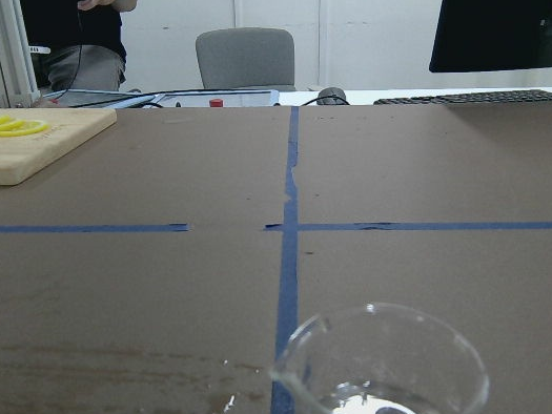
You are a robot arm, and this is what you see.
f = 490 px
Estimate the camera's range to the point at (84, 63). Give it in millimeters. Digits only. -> 1527
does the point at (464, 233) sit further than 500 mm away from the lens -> no
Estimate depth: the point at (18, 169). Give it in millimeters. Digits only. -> 424
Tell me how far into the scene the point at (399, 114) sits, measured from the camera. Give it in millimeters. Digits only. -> 645
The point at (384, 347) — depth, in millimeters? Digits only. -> 221
